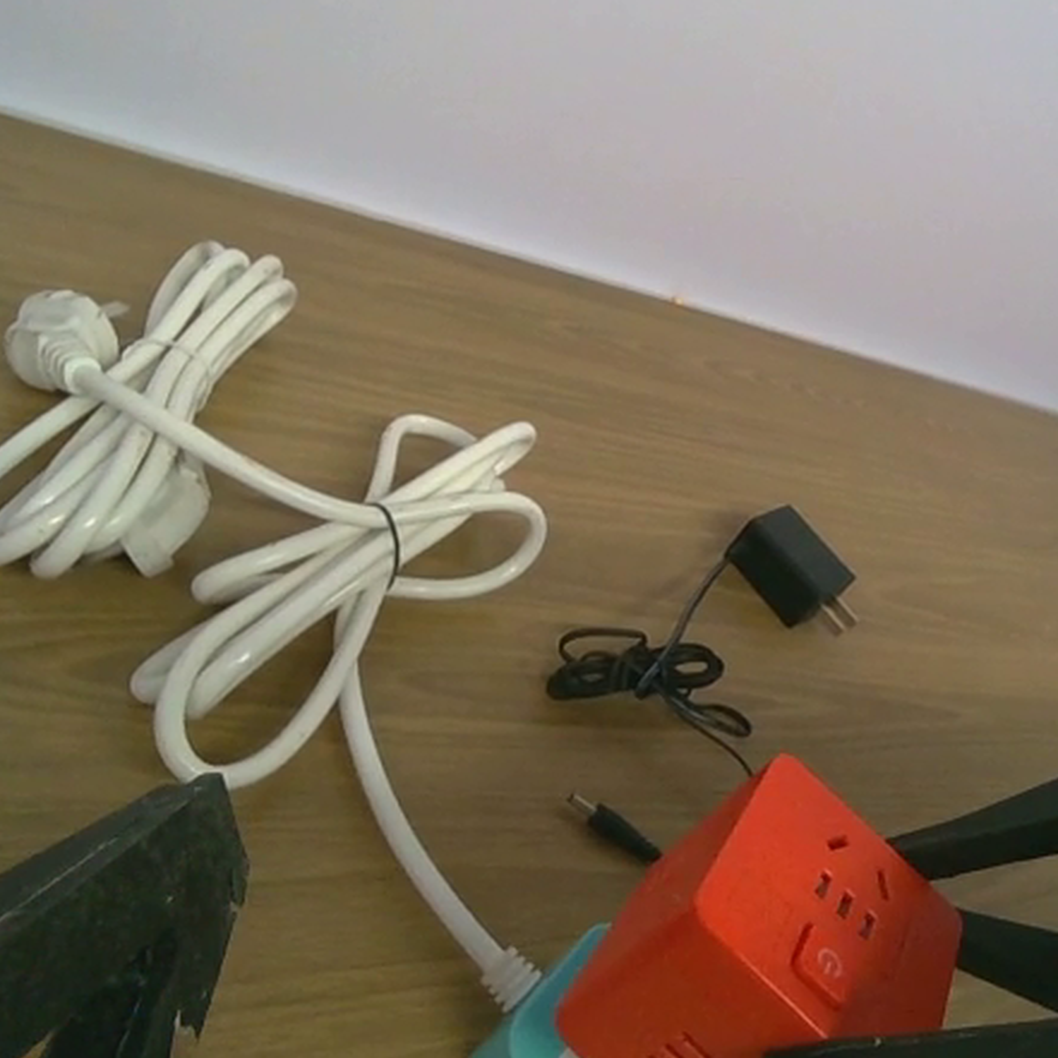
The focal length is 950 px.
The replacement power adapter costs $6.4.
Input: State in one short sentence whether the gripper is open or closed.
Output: The gripper is open.
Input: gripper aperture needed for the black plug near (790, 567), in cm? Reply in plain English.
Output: It's about 3.9 cm across.
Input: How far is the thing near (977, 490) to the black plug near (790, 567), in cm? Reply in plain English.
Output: Roughly 25.7 cm.
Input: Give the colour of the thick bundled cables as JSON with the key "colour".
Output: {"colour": "white"}
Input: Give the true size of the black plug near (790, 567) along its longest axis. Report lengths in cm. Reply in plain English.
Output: It's 7.1 cm long.
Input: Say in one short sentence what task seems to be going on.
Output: The robot seems to be handling a cube-shaped power socket on a wooden surface.
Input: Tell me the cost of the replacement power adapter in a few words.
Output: $6.4
